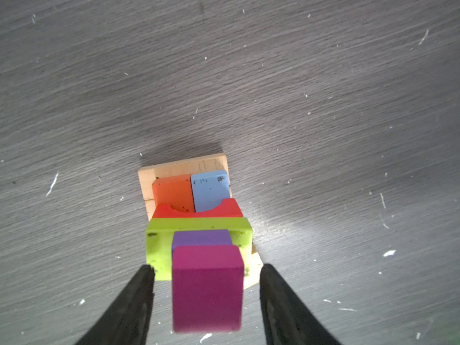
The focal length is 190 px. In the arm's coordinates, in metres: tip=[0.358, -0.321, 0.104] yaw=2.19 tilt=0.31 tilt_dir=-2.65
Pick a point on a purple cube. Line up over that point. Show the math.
Purple cube: at (201, 239)
Going straight down, the gripper lands at: (202, 278)
Gap right in the image: about -0.001 m
Gap up in the image: about 0.016 m
Image right, in the arm's axes = (cos(yaw), sin(yaw)) = (cos(2.19), sin(2.19)) = (-0.580, 0.814)
Image up, in the arm's axes = (-sin(yaw), cos(yaw)) = (-0.814, -0.580)
Move = gap right * image right + gap up * image up = -0.001 * (-0.580, 0.814) + 0.016 * (-0.814, -0.580) = (-0.012, -0.010) m
Target = tip + move = (0.358, -0.321) + (-0.012, -0.010) = (0.346, -0.331) m
Distance to move = sqrt((-0.012)^2 + (-0.010)^2) = 0.016 m
Lined up before the move (within 0.02 m)? 0.016 < 0.02, so yes
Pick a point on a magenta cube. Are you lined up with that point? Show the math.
Magenta cube: at (207, 286)
Going straight down, the gripper lands at: (202, 278)
Gap right in the image: about 0.001 m
Gap up in the image: about 0.007 m (measured in the arm's xy plane; from this camera angle, the point appears below the landing spot)
Image right, in the arm's axes = (cos(yaw), sin(yaw)) = (cos(2.19), sin(2.19)) = (-0.580, 0.814)
Image up, in the arm's axes = (-sin(yaw), cos(yaw)) = (-0.814, -0.580)
Move = gap right * image right + gap up * image up = 0.001 * (-0.580, 0.814) + 0.007 * (-0.814, -0.580) = (-0.006, -0.003) m
Target = tip + move = (0.358, -0.321) + (-0.006, -0.003) = (0.352, -0.324) m
Distance to move = sqrt((-0.006)^2 + (-0.003)^2) = 0.007 m
Lined up (within 0.02 m)? 0.007 < 0.02, so yes
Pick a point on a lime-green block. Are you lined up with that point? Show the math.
Lime-green block: at (160, 252)
Going straight down, the gripper lands at: (202, 278)
Gap right in the image: about -0.023 m
Gap up in the image: about 0.003 m
Image right, in the arm's axes = (cos(yaw), sin(yaw)) = (cos(2.19), sin(2.19)) = (-0.580, 0.814)
Image up, in the arm's axes = (-sin(yaw), cos(yaw)) = (-0.814, -0.580)
Move = gap right * image right + gap up * image up = -0.023 * (-0.580, 0.814) + 0.003 * (-0.814, -0.580) = (0.011, -0.020) m
Target = tip + move = (0.358, -0.321) + (0.011, -0.020) = (0.369, -0.341) m
Distance to move = sqrt(0.011^2 + (-0.020)^2) = 0.023 m
Lined up (within 0.02 m)? 0.023 >= 0.02, so no
